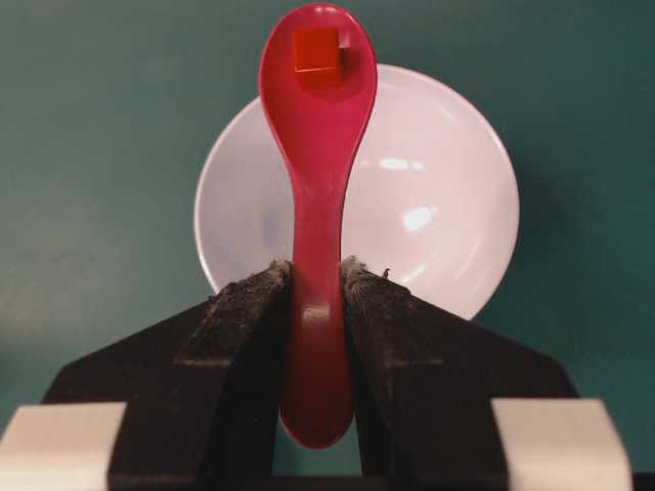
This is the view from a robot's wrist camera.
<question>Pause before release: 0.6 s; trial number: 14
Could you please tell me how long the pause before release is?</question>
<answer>The pause before release is 0.6 s.</answer>
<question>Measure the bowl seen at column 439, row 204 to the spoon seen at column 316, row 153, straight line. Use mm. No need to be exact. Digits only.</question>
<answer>211</answer>
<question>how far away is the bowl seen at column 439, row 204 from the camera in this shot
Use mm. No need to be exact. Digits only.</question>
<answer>365</answer>
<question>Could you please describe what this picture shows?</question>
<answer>A dark gripper holds a red spoon carrying a small red-orange cube above a white bowl on a dark green surface.</answer>
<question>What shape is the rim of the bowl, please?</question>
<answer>The rim of the bowl is round.</answer>
